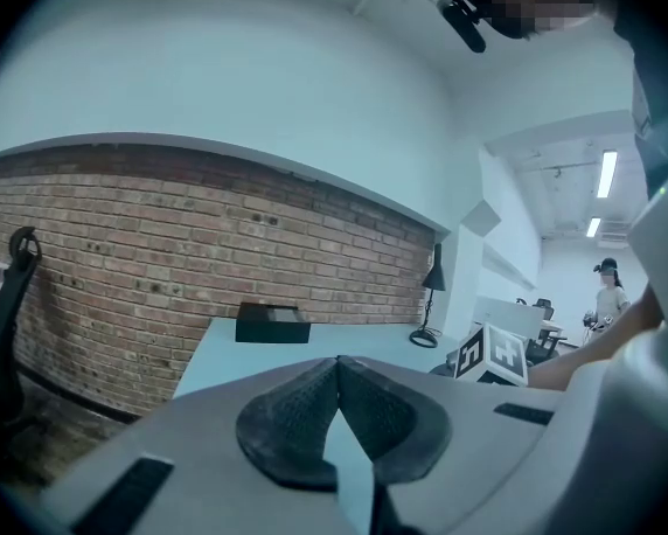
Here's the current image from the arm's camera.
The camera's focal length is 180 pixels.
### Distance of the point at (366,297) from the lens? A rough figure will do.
95 cm

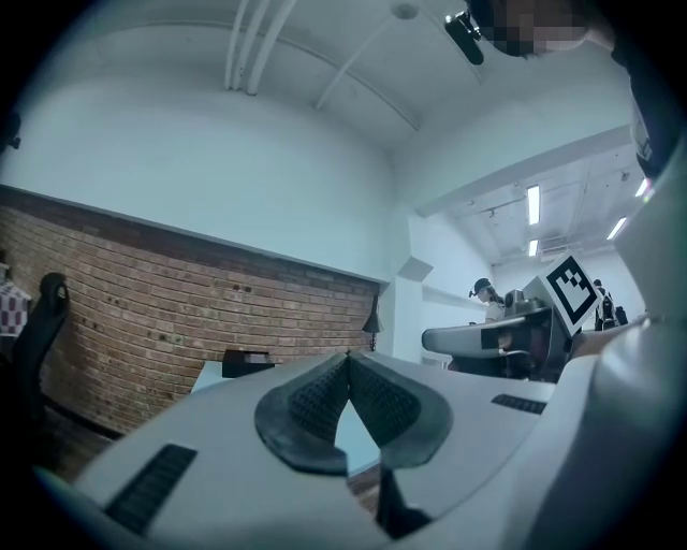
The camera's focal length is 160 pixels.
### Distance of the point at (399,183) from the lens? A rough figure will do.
162 cm

